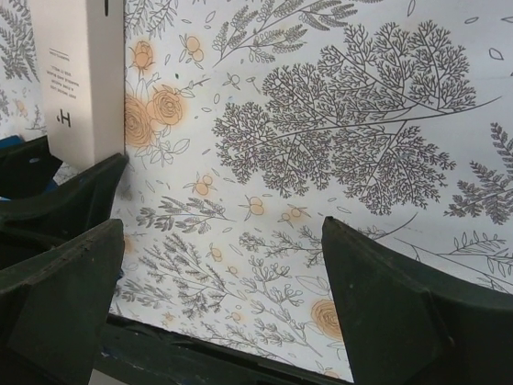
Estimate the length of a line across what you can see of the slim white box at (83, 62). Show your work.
Actual span ≈ 6.4 cm
Opposite edges: (38, 62), (123, 62)
Apparent span = 123 - 38 = 85 px
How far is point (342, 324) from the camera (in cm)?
12.4
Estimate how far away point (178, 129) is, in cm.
26.8
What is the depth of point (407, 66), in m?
0.176
